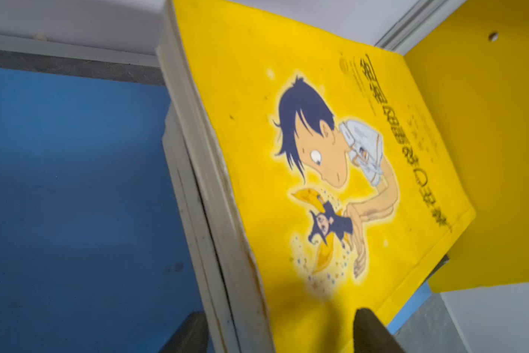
Tell me: which way should the gripper move sideways to avoid the yellow cartoon book near <325, 207>, left or right? Return JSON. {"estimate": "left"}
To back off from the blue board near <55, 290>, should the gripper slide right or left? Return JSON. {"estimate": "right"}
On the screen, to get to the yellow cartoon book near <325, 207>, which vertical direction does the blue board near <55, 290> need to take? Return JSON. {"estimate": "up"}
